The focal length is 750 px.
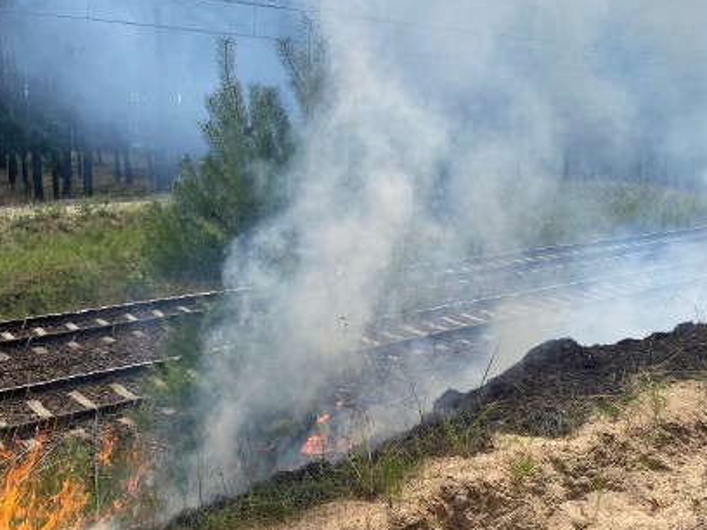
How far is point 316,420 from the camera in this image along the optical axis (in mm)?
5215

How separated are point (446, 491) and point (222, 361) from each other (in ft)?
6.69

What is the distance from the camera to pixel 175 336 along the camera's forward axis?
5.04 metres

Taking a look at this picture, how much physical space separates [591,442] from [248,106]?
298cm

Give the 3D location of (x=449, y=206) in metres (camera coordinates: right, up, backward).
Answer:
(1.22, 0.74, -9.50)

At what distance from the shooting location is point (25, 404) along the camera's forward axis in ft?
22.3

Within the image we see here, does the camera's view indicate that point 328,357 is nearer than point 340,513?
No

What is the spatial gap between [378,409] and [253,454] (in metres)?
1.19

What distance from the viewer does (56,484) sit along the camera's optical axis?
447cm

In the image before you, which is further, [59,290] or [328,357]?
[59,290]

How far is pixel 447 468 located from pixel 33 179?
25.4m

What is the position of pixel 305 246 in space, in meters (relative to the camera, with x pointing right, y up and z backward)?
(-0.34, 0.13, -5.23)

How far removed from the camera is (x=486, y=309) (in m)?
9.93

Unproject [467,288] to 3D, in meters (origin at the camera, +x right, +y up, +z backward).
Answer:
(1.64, -0.33, -10.86)

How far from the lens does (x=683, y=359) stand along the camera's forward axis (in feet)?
17.9

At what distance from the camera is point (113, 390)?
280 inches

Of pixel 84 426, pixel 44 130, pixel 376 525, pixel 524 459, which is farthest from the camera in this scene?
pixel 44 130

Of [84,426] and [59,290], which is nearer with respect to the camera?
[84,426]

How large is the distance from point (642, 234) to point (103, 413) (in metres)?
13.1

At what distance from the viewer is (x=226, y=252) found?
4.98m

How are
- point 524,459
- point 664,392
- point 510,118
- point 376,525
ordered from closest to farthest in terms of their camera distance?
point 376,525 < point 524,459 < point 664,392 < point 510,118

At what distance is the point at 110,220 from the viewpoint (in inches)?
661

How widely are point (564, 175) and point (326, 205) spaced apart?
39.1ft
